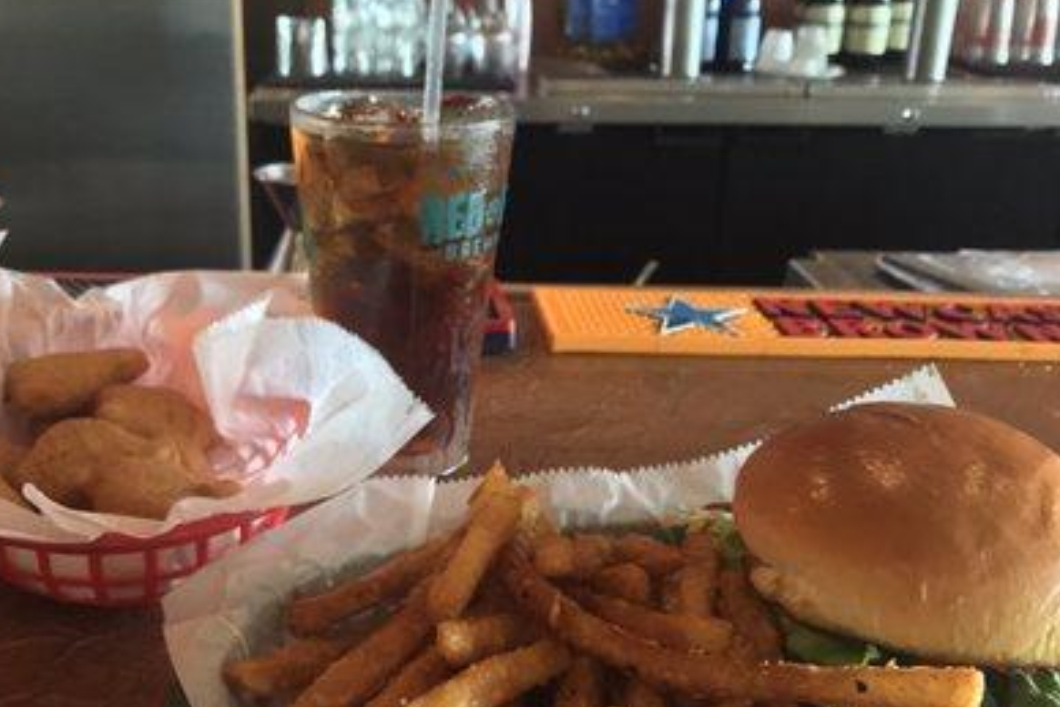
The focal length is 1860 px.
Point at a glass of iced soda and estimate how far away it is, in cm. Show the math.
Pixel: (408, 241)
Opposite edges: (383, 94), (443, 470)
Apparent size = √((443 - 383)² + (470 - 94)²) = 381 px
Real size ≈ 15.1 cm
Distance = focal length × real size / apparent size = 1860 × 15.1 / 381 = 73.7 cm
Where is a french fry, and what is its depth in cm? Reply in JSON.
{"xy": [744, 675], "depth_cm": 53.6}
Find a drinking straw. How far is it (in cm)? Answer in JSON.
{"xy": [435, 47], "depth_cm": 69.7}
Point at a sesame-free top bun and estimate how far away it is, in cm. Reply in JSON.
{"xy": [935, 539], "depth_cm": 55.9}
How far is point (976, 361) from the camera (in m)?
0.930
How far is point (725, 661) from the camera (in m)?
0.542
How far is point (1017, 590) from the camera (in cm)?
55.3
